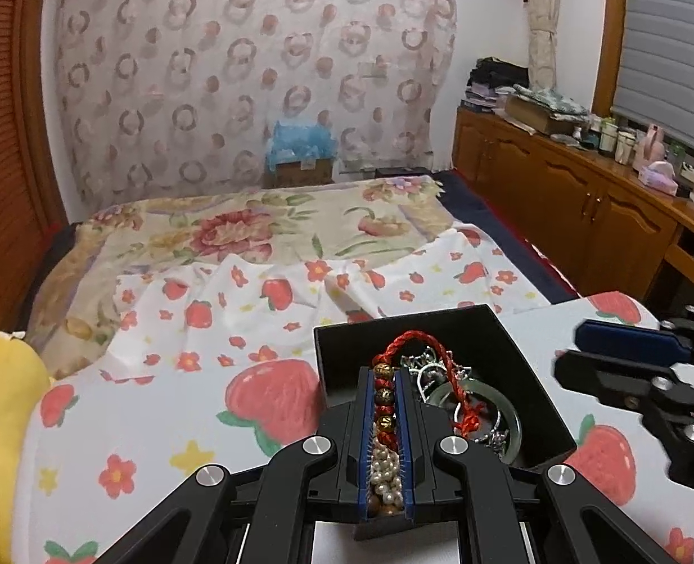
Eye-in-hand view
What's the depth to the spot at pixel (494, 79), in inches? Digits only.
63.5

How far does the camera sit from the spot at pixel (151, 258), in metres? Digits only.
0.893

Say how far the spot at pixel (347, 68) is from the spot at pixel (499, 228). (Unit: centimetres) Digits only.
129.3

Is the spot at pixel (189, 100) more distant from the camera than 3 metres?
nope

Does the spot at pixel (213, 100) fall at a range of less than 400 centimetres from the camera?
yep

